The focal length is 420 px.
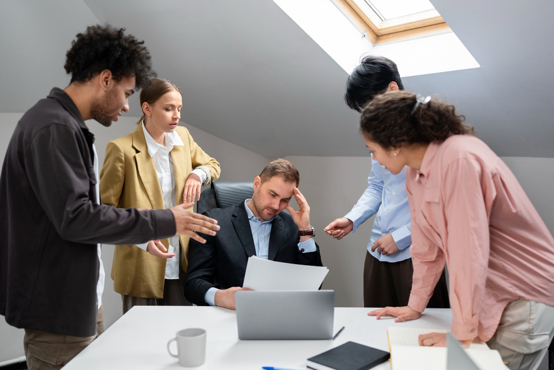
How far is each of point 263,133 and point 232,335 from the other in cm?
219

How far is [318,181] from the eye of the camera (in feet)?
11.2

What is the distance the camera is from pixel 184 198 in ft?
6.67

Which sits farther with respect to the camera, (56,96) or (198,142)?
(198,142)

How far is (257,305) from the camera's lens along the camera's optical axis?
1223mm

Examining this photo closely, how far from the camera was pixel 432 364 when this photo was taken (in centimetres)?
103

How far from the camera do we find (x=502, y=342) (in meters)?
1.10

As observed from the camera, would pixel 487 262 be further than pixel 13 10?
No

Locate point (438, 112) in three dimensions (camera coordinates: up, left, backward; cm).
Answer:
(19, -43, -113)

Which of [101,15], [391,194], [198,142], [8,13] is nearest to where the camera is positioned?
[391,194]

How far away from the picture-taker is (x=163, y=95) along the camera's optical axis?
1960mm

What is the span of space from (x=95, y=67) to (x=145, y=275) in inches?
41.4

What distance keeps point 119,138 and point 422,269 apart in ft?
4.74

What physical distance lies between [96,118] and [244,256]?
91 centimetres

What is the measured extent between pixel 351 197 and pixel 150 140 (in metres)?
1.68

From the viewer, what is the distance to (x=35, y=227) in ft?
3.71

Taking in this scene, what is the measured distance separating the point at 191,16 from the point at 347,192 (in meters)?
1.64

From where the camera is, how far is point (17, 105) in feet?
8.60

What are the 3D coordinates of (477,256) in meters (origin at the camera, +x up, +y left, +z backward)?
(-0.17, -0.49, -1.02)

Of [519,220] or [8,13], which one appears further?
[8,13]

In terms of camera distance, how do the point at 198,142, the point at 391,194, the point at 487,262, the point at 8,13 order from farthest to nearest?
the point at 198,142, the point at 8,13, the point at 391,194, the point at 487,262

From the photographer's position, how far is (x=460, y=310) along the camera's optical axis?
1059 mm

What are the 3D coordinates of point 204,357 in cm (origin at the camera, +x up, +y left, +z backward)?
(-45, 19, -110)
